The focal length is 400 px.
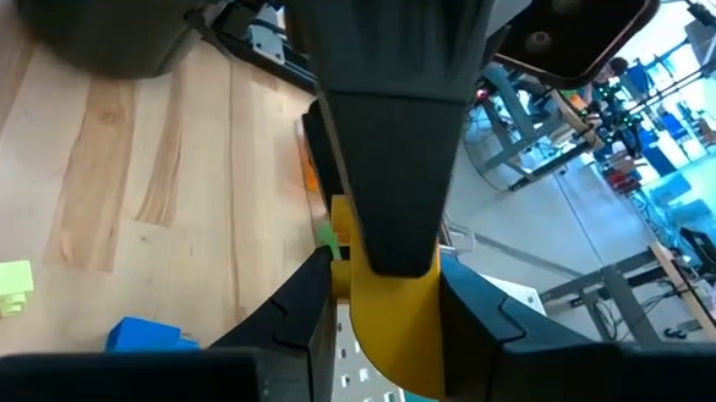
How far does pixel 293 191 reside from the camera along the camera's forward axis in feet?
1.55

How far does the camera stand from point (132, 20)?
320 mm

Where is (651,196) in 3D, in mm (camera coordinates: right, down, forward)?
(3174, -52, 4369)

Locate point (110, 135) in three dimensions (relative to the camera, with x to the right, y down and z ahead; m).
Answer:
(-0.219, -0.059, 0.345)

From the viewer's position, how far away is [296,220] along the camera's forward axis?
1.478 feet

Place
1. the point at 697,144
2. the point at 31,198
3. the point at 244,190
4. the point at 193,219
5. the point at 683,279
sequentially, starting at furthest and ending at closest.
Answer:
the point at 697,144
the point at 683,279
the point at 244,190
the point at 193,219
the point at 31,198

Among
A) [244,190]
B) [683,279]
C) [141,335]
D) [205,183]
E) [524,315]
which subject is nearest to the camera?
[524,315]

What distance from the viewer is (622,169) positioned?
14.431 ft

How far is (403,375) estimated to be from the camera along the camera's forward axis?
8.2cm

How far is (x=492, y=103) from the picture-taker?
4.08m

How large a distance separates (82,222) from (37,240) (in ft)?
0.10

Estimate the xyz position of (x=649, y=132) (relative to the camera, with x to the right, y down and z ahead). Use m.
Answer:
(3.118, -0.734, 4.328)

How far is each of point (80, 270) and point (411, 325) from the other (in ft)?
0.93

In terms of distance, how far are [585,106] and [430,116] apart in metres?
4.32

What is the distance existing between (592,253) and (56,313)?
4952 mm

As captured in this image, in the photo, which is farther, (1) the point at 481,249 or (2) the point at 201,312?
(1) the point at 481,249

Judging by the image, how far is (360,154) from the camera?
0.08 m

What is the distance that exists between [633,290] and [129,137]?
133.78 inches

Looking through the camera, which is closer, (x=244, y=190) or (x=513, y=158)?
(x=244, y=190)

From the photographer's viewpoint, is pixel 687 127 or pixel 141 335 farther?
pixel 687 127

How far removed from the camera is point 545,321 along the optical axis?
0.07m

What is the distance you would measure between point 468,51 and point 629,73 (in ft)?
16.94

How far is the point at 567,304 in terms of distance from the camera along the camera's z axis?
124.39 inches
